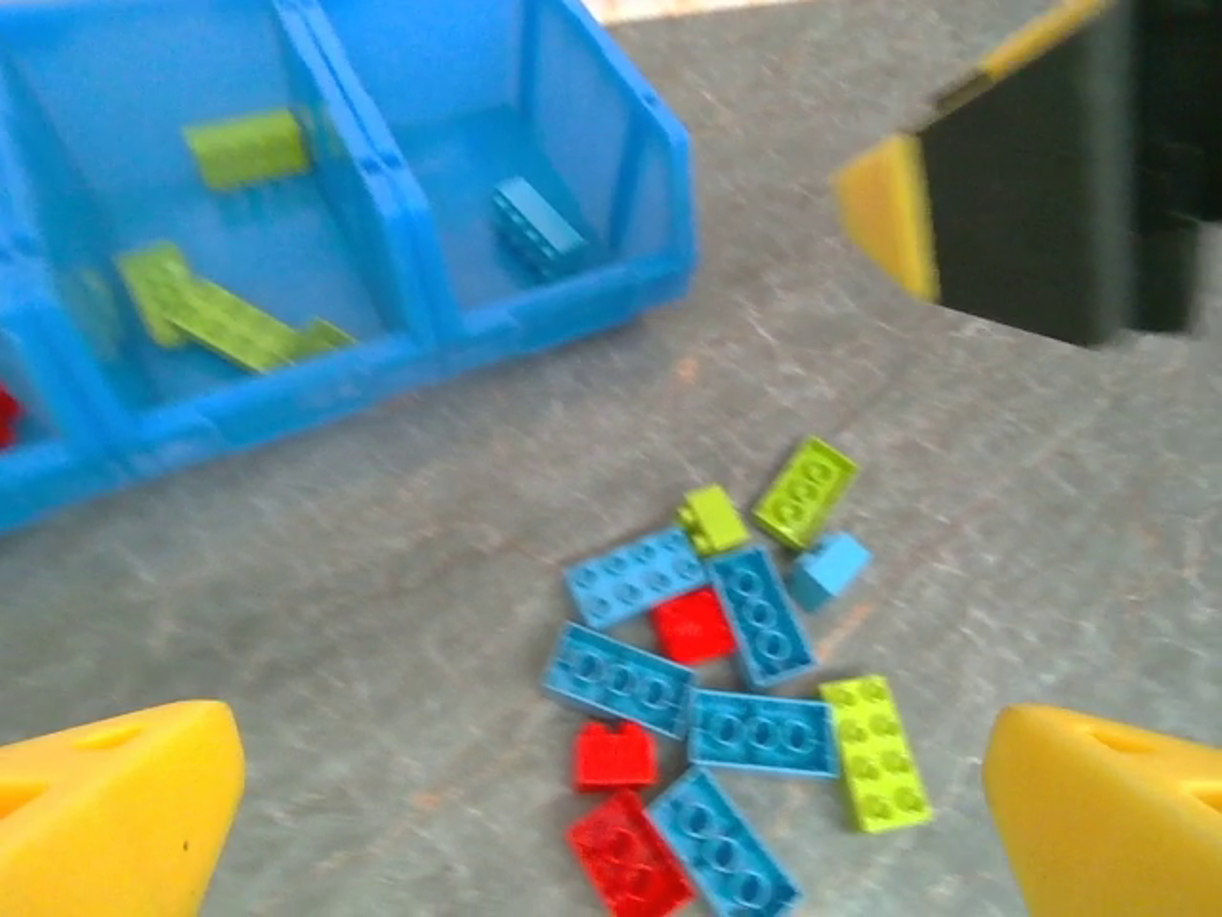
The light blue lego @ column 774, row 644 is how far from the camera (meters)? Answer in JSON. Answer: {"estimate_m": 0.36}
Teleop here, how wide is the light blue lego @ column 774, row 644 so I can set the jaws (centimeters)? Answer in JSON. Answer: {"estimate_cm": 3}
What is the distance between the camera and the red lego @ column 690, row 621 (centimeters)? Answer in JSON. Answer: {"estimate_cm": 36}
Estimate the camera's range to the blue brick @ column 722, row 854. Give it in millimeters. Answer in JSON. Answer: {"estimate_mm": 309}
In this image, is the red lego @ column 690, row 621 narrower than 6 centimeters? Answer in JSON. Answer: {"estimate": true}
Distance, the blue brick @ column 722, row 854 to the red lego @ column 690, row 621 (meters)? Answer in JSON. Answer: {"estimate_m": 0.10}
